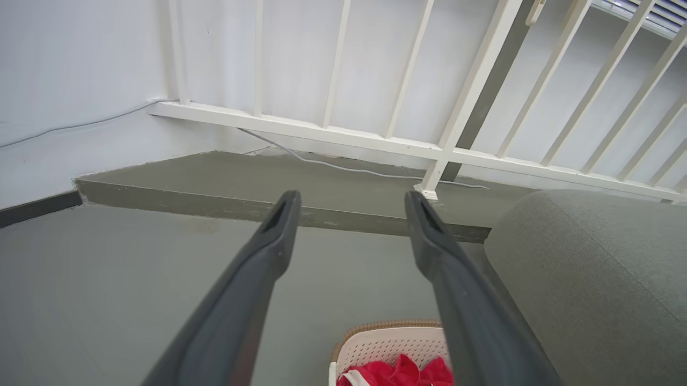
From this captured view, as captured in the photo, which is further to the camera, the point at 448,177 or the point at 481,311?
the point at 448,177

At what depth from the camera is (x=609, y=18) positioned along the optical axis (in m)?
0.748

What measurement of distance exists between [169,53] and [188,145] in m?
0.267

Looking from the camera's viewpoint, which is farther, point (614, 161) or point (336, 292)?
point (614, 161)

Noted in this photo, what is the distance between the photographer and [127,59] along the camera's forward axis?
575mm

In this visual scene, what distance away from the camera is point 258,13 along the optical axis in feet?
1.880

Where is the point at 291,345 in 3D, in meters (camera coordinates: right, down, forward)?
(-0.099, 0.308, 0.500)

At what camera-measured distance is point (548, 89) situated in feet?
2.884

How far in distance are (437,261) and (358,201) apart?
722mm

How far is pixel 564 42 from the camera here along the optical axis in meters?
0.664

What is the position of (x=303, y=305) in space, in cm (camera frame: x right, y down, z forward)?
(-8.6, 26.2, 56.9)

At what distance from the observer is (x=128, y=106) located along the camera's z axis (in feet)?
2.055

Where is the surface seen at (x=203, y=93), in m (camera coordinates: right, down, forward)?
(-0.396, -0.261, 0.739)

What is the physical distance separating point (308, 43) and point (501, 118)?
2.447ft

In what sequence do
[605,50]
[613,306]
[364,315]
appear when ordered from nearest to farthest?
[613,306], [364,315], [605,50]

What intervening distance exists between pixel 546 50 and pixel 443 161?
0.515m

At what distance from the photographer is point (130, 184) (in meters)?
0.653

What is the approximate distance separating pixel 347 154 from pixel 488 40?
570 millimetres

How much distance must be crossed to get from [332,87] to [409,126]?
444 mm

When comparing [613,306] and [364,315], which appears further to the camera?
[364,315]

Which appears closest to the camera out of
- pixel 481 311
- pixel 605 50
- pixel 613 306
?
pixel 481 311

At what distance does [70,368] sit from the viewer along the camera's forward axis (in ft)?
1.265

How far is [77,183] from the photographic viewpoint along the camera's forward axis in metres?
0.628
